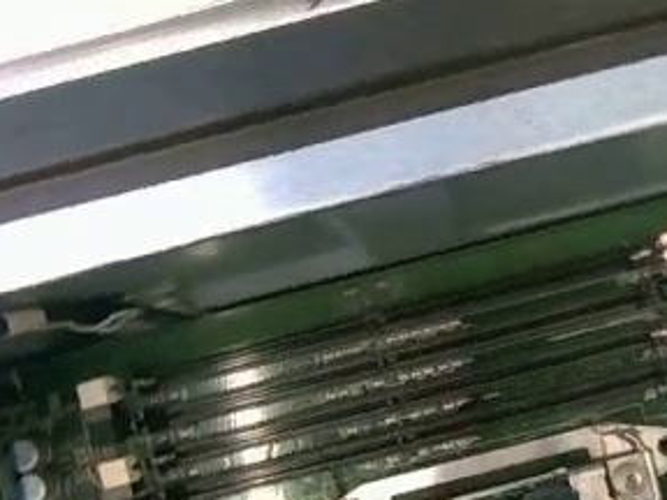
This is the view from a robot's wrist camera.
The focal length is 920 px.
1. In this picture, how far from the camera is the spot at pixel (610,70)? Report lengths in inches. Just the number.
3.6
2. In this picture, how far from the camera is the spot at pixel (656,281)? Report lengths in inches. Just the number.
8.6
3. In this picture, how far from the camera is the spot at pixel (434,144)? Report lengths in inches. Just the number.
3.6
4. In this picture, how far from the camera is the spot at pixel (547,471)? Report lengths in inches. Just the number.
8.9
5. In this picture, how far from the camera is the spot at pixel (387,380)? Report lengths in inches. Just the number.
9.3
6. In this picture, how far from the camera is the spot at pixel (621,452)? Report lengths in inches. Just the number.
8.8
